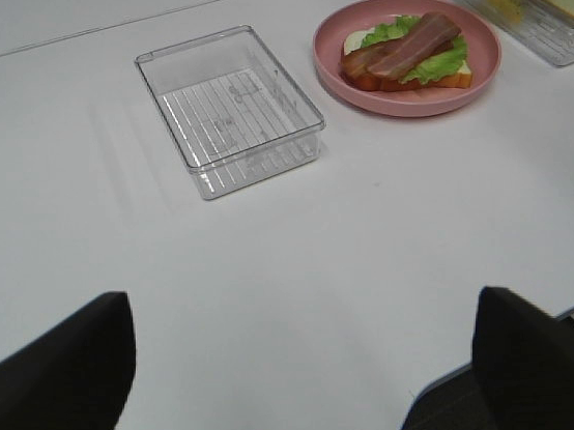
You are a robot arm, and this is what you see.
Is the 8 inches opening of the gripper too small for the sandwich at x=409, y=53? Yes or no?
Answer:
No.
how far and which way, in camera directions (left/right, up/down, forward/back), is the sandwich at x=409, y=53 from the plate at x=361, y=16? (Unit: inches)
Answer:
Right by 1.7 inches, down by 2.7 inches, back by 3.4 inches.
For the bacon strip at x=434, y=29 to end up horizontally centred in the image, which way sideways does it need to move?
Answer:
Left.
